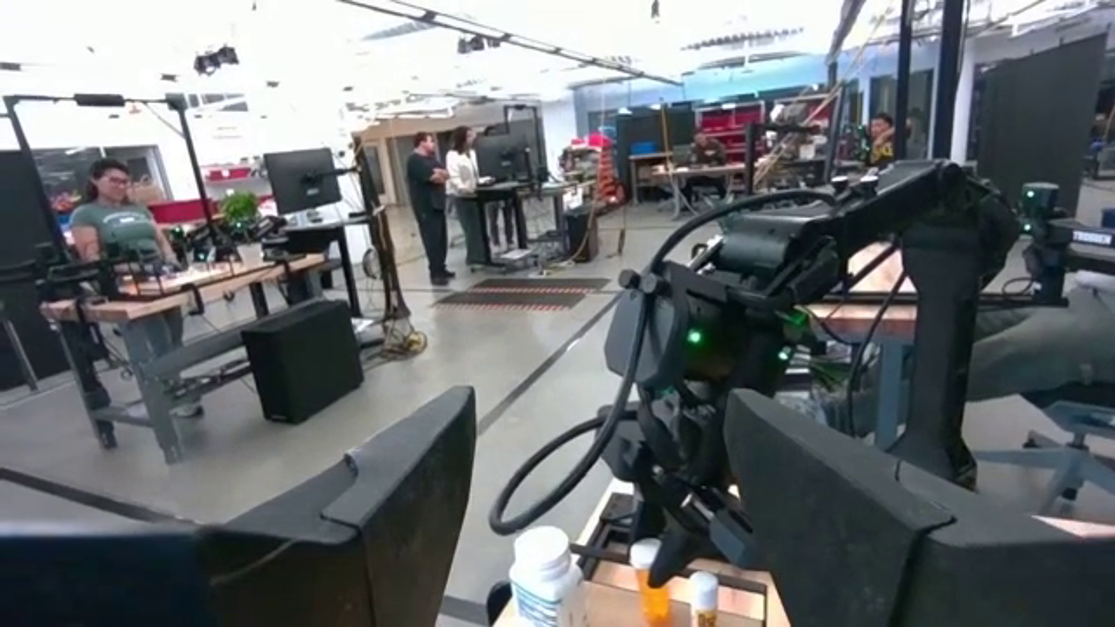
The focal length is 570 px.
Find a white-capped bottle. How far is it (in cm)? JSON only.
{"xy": [547, 575], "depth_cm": 40.3}
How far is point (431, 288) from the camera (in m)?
5.951
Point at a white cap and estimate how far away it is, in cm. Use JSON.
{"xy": [645, 549], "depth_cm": 44.4}
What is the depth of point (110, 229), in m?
2.990
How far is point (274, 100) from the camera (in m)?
5.149
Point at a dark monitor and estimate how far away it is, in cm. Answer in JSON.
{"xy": [300, 168], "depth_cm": 371.2}
